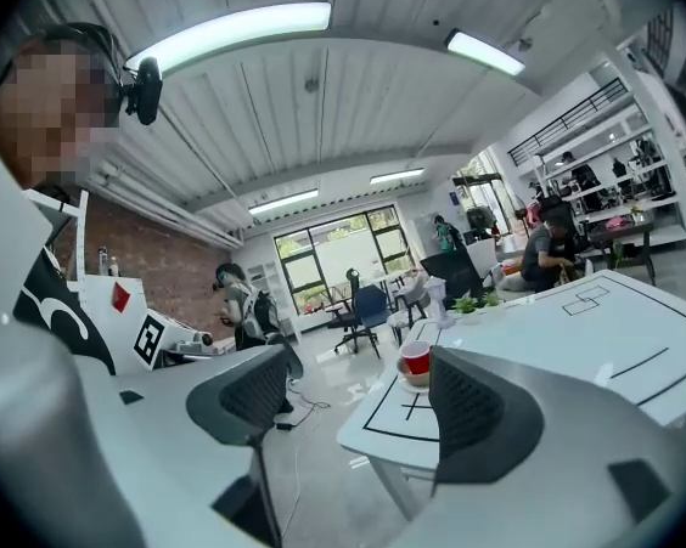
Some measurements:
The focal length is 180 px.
The distance of the cup seen at x=414, y=360 from point x=297, y=425 is about 1.54 m.
The camera depth at the cup seen at x=414, y=360 is 0.37 m.
Point x=433, y=237 lies at a distance from point x=389, y=355 of about 3.45 m.
Point x=297, y=425 lies at roughly 1.32 m from the camera.
